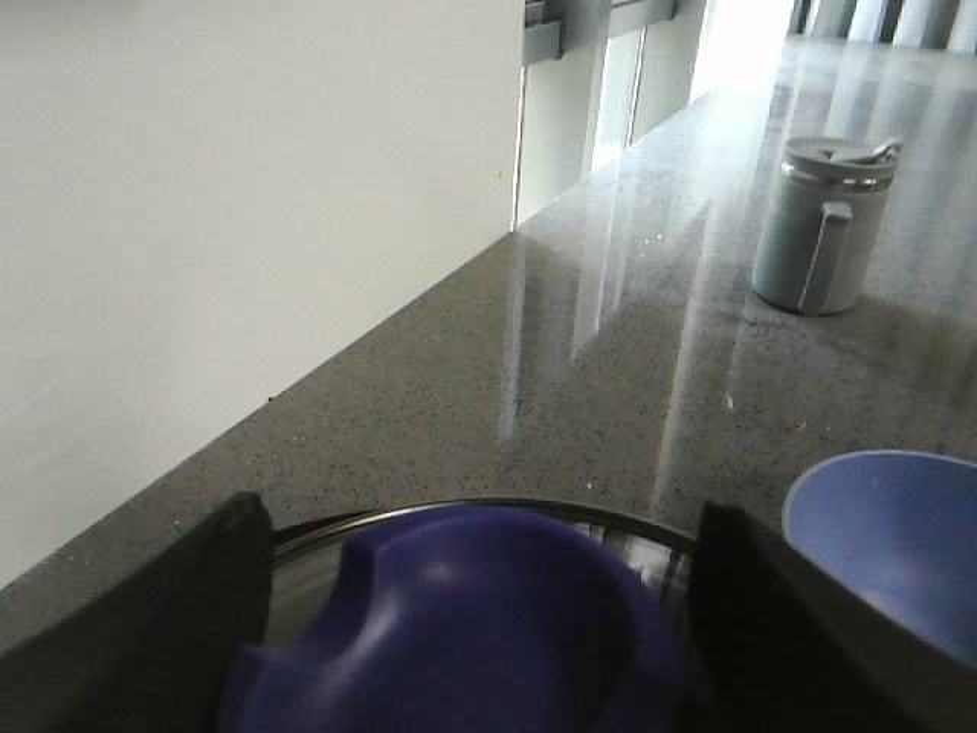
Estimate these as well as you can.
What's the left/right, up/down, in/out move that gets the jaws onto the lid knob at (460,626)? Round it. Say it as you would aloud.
Left by zero centimetres, down by one centimetre, back by one centimetre.
